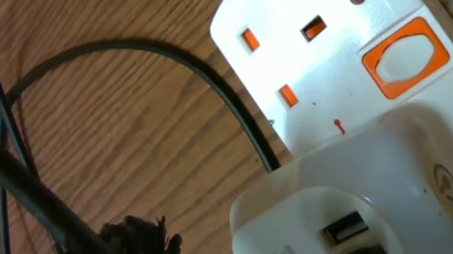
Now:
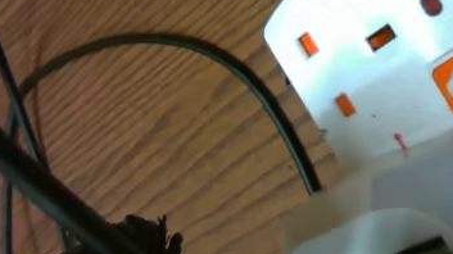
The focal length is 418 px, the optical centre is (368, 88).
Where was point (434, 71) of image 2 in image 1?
[364, 57]
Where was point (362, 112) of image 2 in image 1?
[303, 101]
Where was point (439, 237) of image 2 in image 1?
[356, 213]
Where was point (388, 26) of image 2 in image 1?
[318, 17]
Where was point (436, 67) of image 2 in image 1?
[366, 53]
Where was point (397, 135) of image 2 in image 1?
[336, 121]
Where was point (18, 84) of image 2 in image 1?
[5, 92]
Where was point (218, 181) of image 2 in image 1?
[193, 178]
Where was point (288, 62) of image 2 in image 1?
[233, 57]
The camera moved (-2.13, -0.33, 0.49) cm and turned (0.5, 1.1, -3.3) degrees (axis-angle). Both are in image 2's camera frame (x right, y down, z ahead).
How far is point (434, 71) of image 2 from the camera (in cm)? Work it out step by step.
In image 1: (364, 57)
Lens distortion: small
With the camera's turn undone = (364, 57) rotated by (-0.5, -1.1, 3.3) degrees = (358, 60)
Parallax in x = 358 - 434 = -76 px
Pixels from centre = 358 - 368 = -10 px
Depth = (focal length · move right - pixels from centre · move ahead) / parallax = (418 · (-2.13) - (-10) · 0.49) / (-76) = (-890.34 - (-4.9)) / (-76) = -885.44 / (-76) = 11.7 cm
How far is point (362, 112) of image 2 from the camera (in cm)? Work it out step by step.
In image 1: (303, 101)
Lens distortion: small
With the camera's turn undone = (303, 101) rotated by (-0.5, -1.1, 3.3) degrees = (294, 101)
Parallax in x = 294 - 362 = -68 px
Pixels from centre = 294 - 368 = -74 px
Depth = (focal length · move right - pixels from centre · move ahead) / parallax = (418 · (-2.13) - (-74) · 0.49) / (-68) = (-890.34 - (-36.26)) / (-68) = -854.08 / (-68) = 12.6 cm
